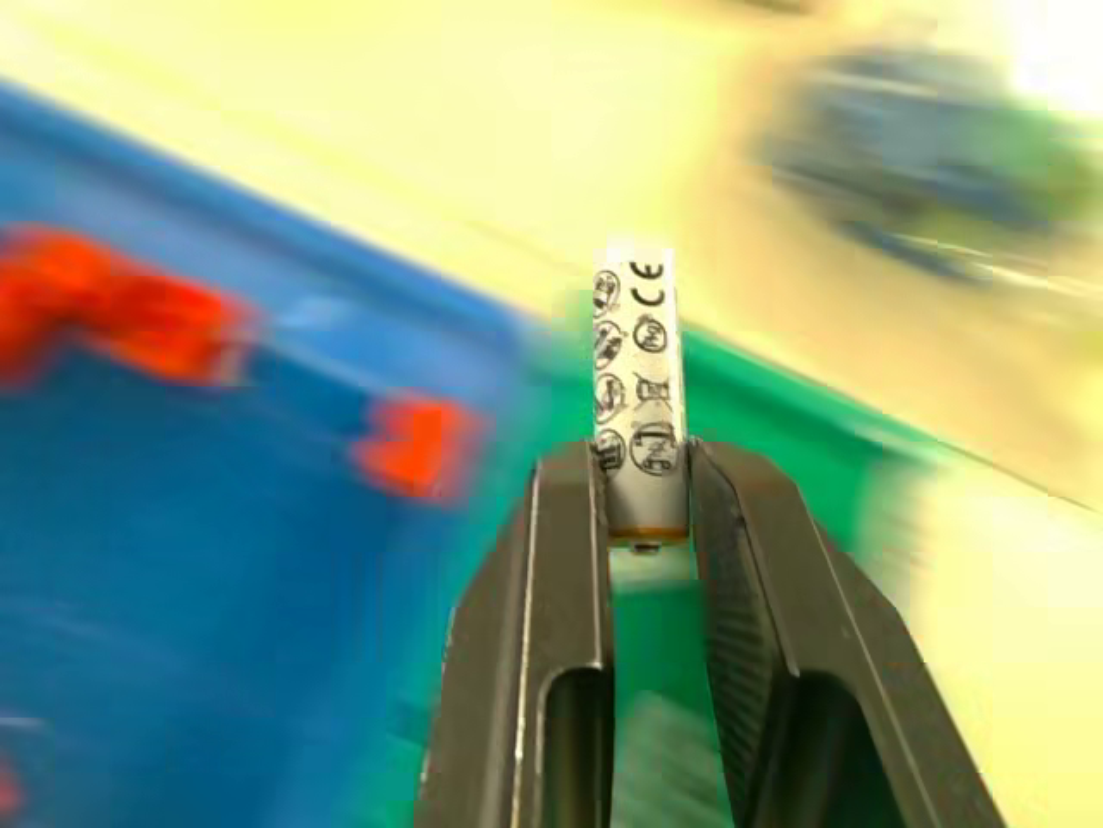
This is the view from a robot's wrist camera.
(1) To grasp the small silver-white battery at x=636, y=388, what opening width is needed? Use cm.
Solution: Just about 1.3 centimetres.
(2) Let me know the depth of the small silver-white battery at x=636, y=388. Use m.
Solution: Looks like 0.100 metres.
